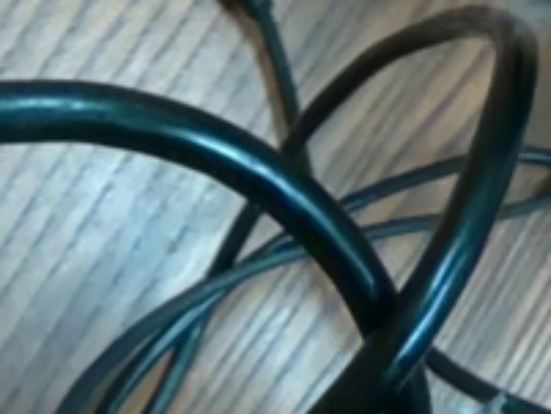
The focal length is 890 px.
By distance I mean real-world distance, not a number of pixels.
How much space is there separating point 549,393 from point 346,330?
6.1 cm

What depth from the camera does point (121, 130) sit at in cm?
8.0

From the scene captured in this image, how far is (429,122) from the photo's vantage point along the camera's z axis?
256 millimetres

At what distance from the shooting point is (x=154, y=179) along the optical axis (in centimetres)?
24.4

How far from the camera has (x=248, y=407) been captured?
236mm

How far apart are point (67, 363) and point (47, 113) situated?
0.540ft

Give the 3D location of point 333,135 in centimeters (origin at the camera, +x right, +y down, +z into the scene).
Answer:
(1.7, -2.0, 25.2)

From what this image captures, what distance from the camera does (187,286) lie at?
9.44 inches

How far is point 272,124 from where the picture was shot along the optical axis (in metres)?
0.25

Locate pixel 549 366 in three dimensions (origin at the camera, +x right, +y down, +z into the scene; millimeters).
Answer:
(78, 45, 247)

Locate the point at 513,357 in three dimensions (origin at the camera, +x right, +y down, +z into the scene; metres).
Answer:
(0.067, 0.043, 0.246)

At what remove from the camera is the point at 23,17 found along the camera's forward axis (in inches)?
9.76

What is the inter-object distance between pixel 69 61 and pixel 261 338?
0.293ft

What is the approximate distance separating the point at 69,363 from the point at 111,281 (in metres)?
0.02

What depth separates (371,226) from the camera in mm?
247

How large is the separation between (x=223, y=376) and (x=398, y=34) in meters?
0.11

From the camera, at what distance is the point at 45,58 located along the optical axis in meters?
0.25
